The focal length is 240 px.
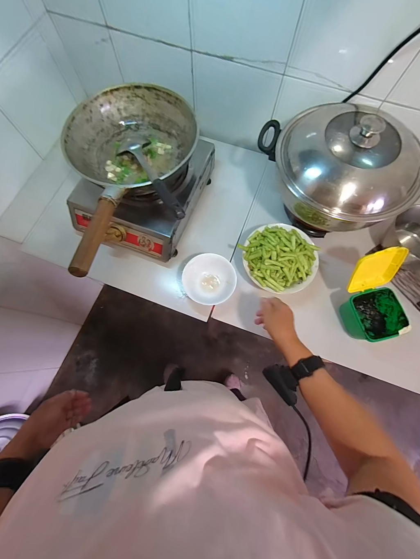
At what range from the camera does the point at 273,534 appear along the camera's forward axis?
0.161 m

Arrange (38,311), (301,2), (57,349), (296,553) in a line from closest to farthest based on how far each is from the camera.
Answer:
(296,553) < (301,2) < (38,311) < (57,349)

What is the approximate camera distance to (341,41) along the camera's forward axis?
498mm

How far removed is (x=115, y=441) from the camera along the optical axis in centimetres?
26.6

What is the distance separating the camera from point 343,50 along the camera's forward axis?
509 mm

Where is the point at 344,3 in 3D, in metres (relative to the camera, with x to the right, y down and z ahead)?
(0.256, -0.526, 0.450)

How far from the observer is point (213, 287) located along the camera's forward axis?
64.0 centimetres

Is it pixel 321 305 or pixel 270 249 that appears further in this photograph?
pixel 321 305

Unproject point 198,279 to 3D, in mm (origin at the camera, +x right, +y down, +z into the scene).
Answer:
(-30, -1, 631)

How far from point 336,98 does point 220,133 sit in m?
0.339

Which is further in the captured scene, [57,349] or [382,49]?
[57,349]

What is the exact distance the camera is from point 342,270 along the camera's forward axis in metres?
0.678

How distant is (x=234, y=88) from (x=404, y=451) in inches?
67.41

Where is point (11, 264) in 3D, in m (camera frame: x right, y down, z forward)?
(-0.678, -0.051, 0.810)

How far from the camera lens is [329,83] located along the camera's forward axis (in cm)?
57.0

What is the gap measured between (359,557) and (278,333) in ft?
1.040

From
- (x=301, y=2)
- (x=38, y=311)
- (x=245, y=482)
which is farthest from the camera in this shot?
(x=38, y=311)

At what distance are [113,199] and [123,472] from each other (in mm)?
430

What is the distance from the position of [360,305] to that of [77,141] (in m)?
0.812

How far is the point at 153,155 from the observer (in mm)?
602

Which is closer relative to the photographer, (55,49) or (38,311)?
(55,49)

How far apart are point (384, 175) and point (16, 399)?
1.476 m

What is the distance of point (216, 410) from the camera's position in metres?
0.290
